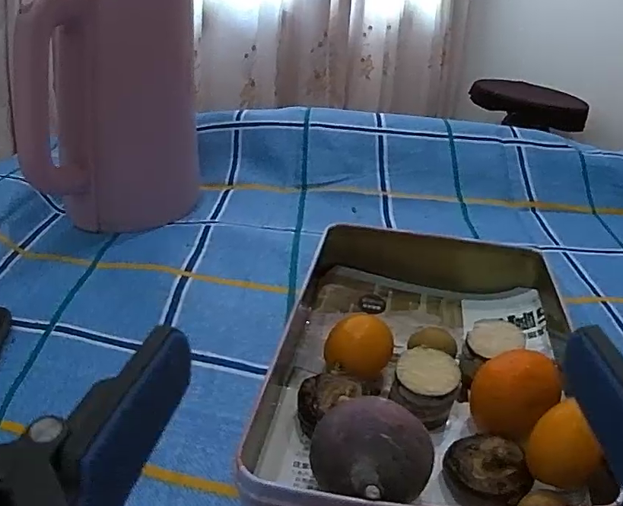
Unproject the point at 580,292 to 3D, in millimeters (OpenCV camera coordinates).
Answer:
(207, 36, 318)

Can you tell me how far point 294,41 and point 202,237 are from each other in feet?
3.899

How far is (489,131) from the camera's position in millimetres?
476

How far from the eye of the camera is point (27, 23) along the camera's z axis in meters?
0.242

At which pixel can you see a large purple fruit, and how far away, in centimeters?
(370, 448), 16.1 centimeters

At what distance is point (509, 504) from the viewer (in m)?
0.169

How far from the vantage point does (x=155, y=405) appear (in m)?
0.095

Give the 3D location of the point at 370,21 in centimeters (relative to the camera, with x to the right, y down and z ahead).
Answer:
(21.1, -89.6, 164.1)

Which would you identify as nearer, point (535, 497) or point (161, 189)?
point (535, 497)

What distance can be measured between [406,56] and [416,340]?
6.718 feet

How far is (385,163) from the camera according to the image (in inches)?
18.23

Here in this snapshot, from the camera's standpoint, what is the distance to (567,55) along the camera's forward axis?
2.096 meters

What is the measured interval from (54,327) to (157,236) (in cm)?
13.1

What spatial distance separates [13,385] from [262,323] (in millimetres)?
161

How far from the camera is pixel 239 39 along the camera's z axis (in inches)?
46.71

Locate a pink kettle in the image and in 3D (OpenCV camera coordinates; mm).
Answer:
[116, 98], at (-157, -115, 328)

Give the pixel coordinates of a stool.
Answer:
(530, 102)

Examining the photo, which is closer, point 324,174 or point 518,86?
point 324,174

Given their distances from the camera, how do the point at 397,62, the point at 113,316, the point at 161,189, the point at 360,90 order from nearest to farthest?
1. the point at 113,316
2. the point at 161,189
3. the point at 360,90
4. the point at 397,62

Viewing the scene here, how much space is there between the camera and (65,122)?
0.330 metres
